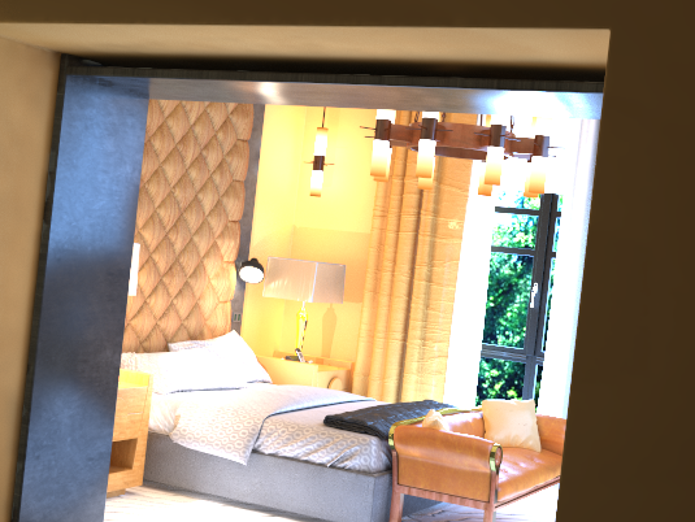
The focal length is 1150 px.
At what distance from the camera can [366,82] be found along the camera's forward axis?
167 inches

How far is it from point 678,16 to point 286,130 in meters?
5.97

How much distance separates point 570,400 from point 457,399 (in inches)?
203

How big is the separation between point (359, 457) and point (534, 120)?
7.25 feet

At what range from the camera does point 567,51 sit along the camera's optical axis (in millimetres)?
3656

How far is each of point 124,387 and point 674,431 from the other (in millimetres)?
3866

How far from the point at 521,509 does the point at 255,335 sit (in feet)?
8.58

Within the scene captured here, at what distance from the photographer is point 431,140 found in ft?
20.1

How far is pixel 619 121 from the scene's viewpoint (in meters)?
3.25

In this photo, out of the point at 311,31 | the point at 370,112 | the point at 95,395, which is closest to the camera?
the point at 311,31

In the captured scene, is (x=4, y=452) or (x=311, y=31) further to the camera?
(x=4, y=452)

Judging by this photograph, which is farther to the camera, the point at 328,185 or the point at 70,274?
the point at 328,185

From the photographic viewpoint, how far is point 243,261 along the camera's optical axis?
851cm

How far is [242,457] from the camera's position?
20.9 feet

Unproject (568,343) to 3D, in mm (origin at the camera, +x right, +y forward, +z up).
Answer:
(1542, 8013, -576)

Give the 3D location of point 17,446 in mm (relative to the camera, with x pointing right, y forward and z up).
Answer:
(-1396, 4881, -784)

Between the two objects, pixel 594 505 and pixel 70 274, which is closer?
pixel 594 505

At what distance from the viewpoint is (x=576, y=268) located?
802 cm

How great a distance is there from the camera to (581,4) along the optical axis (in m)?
3.32

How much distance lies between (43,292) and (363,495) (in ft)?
7.08

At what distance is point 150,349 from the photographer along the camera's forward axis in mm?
7536

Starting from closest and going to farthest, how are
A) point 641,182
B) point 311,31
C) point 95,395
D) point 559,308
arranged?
point 641,182
point 311,31
point 95,395
point 559,308

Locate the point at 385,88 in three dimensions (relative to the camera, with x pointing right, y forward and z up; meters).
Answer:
(0.14, 4.27, 0.64)
